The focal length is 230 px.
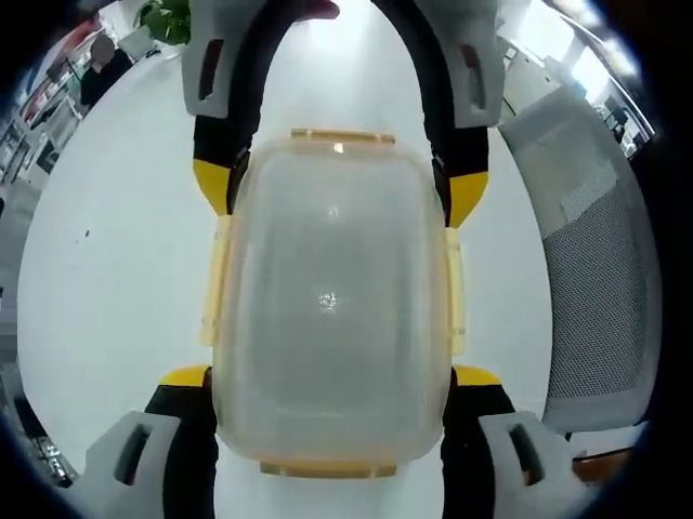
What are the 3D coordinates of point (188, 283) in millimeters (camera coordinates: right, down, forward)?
(-126, 18, 161)

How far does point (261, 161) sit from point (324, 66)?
25.2 cm

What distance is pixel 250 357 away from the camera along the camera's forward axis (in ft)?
0.46

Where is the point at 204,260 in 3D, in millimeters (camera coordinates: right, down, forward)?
(-113, -2, 167)

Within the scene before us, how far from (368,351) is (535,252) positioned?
0.22 m

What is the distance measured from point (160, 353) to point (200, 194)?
0.500 ft

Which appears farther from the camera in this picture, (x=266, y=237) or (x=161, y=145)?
(x=161, y=145)

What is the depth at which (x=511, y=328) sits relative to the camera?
0.538 ft

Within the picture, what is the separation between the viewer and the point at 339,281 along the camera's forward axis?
0.16 meters

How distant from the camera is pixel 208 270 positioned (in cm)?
16.5

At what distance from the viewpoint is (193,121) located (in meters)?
0.22

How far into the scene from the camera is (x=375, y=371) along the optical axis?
0.476ft

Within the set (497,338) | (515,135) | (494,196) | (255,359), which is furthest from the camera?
(515,135)

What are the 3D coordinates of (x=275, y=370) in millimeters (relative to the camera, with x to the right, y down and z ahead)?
(-45, 74, 141)

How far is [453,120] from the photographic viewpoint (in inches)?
2.60

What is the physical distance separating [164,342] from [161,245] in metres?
0.09

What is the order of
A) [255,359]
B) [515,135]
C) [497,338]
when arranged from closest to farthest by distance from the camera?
[255,359] → [497,338] → [515,135]

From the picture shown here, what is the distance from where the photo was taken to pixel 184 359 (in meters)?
0.14

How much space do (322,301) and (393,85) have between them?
308 mm

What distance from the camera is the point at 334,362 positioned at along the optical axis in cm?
14.6

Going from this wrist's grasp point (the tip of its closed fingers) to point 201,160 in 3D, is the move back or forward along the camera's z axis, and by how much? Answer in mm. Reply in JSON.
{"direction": "back", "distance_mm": 41}

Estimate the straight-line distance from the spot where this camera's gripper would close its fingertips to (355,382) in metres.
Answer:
0.04

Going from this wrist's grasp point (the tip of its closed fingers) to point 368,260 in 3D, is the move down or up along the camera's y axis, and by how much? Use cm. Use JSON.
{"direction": "up", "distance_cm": 5.2}

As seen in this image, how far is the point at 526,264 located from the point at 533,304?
4.3 centimetres

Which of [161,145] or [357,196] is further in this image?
[161,145]

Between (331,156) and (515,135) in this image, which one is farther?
(515,135)

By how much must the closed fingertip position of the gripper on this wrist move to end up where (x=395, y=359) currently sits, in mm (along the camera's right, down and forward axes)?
(41, 17, 22)
